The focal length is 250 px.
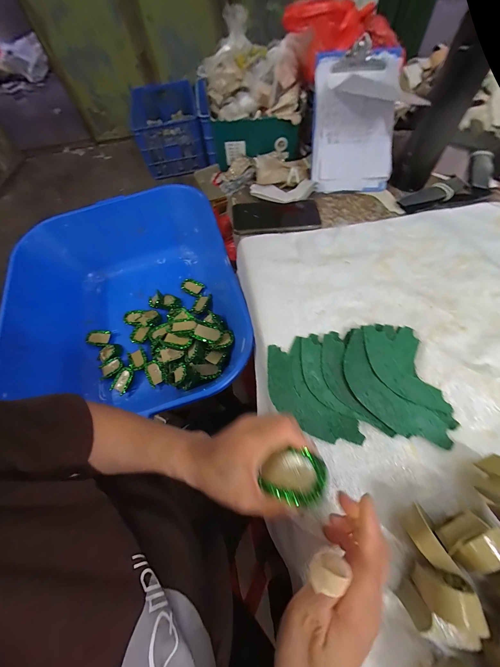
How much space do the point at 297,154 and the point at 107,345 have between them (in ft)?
2.139

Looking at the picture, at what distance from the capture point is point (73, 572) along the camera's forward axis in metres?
0.158

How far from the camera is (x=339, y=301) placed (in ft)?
1.262

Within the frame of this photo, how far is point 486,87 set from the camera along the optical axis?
520mm

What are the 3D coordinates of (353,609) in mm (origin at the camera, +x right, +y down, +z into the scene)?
(66, 176, 160)

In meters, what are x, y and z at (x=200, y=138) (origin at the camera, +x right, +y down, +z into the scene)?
(-0.333, -1.312, 1.678)

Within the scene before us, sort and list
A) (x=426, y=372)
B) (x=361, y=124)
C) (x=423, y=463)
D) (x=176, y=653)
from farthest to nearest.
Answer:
(x=361, y=124) > (x=426, y=372) > (x=423, y=463) > (x=176, y=653)

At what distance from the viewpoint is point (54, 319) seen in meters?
0.689

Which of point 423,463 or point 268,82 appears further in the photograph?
point 268,82

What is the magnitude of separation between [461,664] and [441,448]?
0.164 m

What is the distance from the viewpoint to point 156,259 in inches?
30.88

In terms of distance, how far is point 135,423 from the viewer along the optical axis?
283 mm

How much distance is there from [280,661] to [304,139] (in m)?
0.724

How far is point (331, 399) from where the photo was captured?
30.8 centimetres

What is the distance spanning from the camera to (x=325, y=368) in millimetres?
328

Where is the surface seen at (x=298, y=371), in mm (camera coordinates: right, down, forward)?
(65, 51, 331)

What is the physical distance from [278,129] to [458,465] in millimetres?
622

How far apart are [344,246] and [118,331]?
0.590m

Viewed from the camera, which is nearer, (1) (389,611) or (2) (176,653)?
(2) (176,653)

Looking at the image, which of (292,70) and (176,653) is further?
(292,70)

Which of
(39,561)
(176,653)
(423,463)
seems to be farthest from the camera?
(423,463)

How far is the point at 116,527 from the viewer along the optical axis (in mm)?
209

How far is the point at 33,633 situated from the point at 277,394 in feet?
0.834
